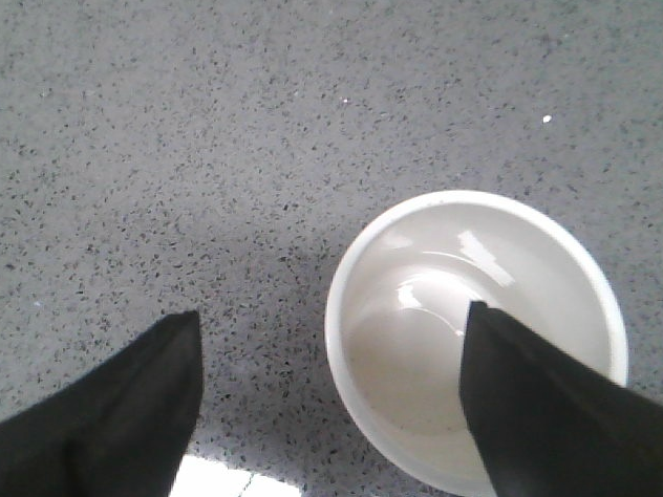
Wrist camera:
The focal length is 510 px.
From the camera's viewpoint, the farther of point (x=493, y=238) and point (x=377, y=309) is point (x=377, y=309).
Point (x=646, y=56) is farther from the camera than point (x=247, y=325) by 48 millimetres.
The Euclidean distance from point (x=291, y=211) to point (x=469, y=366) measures 167 millimetres.
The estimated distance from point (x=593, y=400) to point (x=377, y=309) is 175 millimetres.
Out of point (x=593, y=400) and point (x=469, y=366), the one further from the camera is point (x=469, y=366).
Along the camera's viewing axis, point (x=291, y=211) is 265 millimetres out.
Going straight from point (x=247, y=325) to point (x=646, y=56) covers 272 millimetres.
